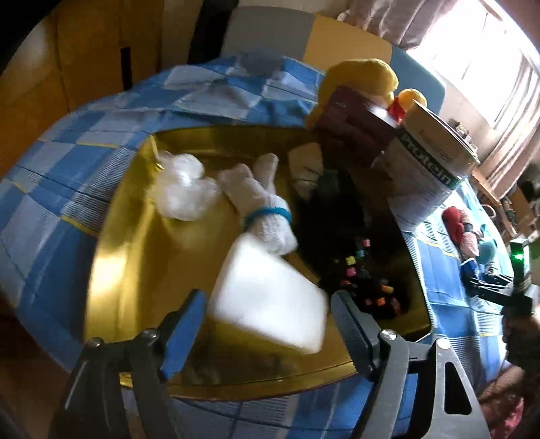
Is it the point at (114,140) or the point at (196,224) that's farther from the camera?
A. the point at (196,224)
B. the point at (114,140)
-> B.
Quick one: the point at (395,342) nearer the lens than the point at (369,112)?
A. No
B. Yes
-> B.
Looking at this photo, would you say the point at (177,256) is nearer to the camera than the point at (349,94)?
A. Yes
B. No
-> A.
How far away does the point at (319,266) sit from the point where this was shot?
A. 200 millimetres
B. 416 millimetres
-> A.
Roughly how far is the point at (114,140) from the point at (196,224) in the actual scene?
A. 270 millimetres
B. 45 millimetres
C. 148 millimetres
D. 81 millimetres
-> A.
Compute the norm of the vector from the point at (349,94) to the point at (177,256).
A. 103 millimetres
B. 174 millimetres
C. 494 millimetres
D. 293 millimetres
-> D.
